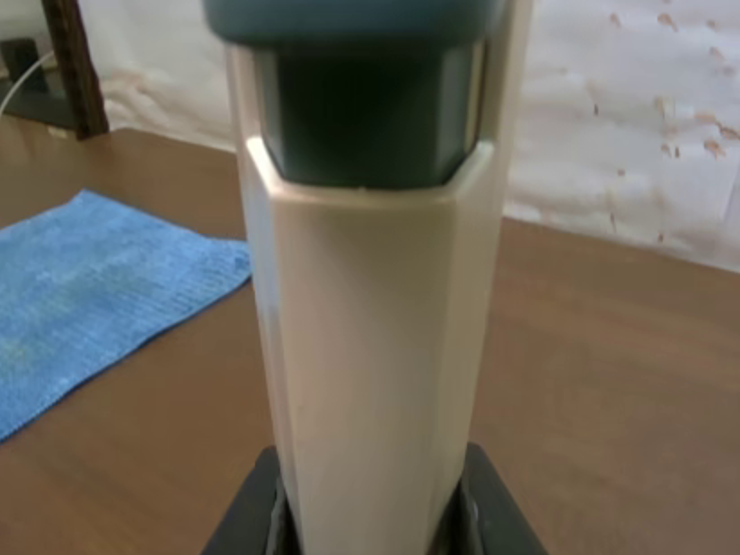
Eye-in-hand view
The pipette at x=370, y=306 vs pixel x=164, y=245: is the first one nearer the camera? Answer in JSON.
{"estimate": true}

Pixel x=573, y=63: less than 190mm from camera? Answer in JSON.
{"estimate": false}

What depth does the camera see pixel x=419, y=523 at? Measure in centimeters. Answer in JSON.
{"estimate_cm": 7.1}

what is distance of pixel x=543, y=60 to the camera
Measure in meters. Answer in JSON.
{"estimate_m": 0.484}

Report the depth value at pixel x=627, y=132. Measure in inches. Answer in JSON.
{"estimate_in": 18.4}

